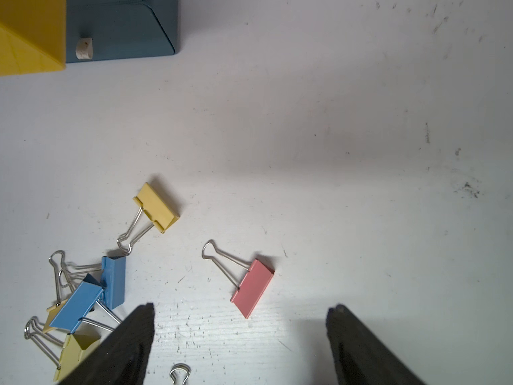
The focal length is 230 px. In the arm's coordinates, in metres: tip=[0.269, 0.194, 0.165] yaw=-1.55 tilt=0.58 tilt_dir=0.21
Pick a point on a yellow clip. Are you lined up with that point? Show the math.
Yellow clip: at (158, 208)
Where the gripper would land: (257, 252)
Error right in the image: about -0.110 m
Error up in the image: about 0.044 m
Image right, in the arm's axes = (cos(yaw), sin(yaw)) = (cos(-1.55), sin(-1.55)) = (0.021, -1.000)
Image up, in the arm's axes = (-sin(yaw), cos(yaw)) = (1.000, 0.021)
Move = error right * image right + error up * image up = -0.110 * (0.021, -1.000) + 0.044 * (1.000, 0.021) = (0.042, 0.111) m
Goal = tip + move = (0.269, 0.194) + (0.042, 0.111) = (0.311, 0.305) m
Length of the move = sqrt(0.042^2 + 0.111^2) = 0.119 m
Lined up (within 0.02 m)? 0.119 >= 0.02, so no
